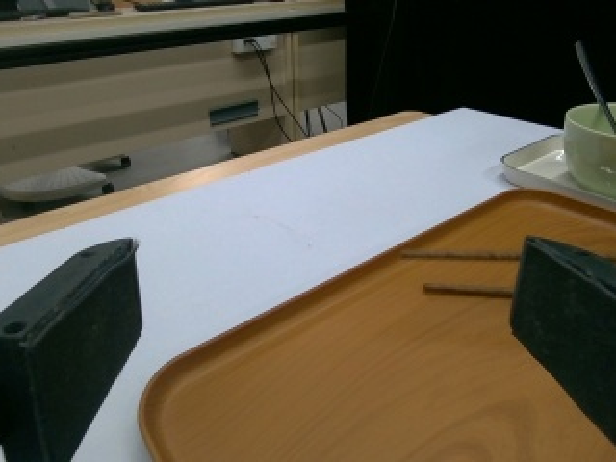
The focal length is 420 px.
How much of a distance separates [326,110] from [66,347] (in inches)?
70.50

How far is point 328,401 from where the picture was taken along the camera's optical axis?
212 mm

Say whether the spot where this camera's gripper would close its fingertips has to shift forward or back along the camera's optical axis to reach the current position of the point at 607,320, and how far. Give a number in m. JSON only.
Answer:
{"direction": "back", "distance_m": 0.041}

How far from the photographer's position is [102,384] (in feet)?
0.237

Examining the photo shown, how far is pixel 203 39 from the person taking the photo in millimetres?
1064

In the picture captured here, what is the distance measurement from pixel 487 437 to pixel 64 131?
1359mm

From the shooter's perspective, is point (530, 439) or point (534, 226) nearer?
point (530, 439)

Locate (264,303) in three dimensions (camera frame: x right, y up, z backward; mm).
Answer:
(-30, -49, -280)

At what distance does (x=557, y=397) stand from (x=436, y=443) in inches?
2.73

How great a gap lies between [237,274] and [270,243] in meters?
0.047

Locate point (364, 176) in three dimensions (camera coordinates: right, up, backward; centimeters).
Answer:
(6.1, 6.0, -45.9)

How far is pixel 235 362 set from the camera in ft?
0.763

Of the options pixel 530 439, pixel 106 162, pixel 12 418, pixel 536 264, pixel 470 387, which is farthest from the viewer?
pixel 106 162

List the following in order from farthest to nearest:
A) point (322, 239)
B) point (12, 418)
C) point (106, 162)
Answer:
1. point (106, 162)
2. point (322, 239)
3. point (12, 418)

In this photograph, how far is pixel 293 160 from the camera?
50.0 cm

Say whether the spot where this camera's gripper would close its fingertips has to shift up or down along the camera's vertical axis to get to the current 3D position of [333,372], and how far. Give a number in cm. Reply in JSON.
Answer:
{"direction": "down", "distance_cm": 6.9}

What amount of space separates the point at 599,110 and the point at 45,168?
4.444 feet

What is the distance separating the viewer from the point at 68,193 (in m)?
1.657

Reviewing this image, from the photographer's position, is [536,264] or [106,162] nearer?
[536,264]

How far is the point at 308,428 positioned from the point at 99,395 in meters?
0.148

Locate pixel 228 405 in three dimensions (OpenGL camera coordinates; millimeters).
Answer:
(-41, -89, -209)

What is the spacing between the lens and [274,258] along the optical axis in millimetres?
324

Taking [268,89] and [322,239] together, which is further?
[268,89]

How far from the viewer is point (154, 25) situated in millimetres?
1055

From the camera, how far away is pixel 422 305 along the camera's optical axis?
0.274 m

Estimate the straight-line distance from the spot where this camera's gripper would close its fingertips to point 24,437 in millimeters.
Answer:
75

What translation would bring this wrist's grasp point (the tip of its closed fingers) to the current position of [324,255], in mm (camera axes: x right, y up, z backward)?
(10, -11, -215)
